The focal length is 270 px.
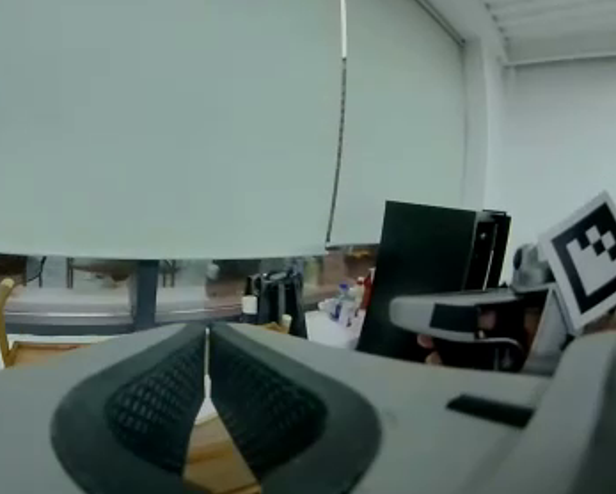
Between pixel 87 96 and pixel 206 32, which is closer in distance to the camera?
pixel 87 96

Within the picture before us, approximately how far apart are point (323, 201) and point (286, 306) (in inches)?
20.06

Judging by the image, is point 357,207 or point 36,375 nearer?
point 36,375

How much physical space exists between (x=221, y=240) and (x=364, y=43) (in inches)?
52.89

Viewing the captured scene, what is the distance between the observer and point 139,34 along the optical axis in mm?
583

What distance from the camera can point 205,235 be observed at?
0.94 meters

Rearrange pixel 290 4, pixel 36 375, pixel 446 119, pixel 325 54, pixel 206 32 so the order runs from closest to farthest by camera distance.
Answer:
1. pixel 36 375
2. pixel 206 32
3. pixel 290 4
4. pixel 325 54
5. pixel 446 119

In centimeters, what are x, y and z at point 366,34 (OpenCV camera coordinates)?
(43.0, -116.7, 132.0)

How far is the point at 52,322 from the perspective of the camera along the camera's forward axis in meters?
0.72

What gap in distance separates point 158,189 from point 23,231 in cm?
47.5

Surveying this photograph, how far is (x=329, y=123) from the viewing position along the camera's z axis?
4.020ft

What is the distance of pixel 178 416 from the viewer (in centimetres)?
8.8

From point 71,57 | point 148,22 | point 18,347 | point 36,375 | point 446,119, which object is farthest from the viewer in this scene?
point 446,119

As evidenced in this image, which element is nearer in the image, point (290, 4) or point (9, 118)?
point (9, 118)

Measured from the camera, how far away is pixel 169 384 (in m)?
0.08

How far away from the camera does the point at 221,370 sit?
0.10 meters

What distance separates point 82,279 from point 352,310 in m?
1.36

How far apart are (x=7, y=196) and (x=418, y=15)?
2764mm

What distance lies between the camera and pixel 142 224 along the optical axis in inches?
30.40

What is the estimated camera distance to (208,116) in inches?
32.63

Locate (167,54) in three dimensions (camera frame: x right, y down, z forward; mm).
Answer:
(-432, -655, 668)

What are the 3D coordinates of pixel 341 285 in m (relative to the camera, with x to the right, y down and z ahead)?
(0.181, 0.203, 1.522)

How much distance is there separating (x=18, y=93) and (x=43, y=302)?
2.894 feet
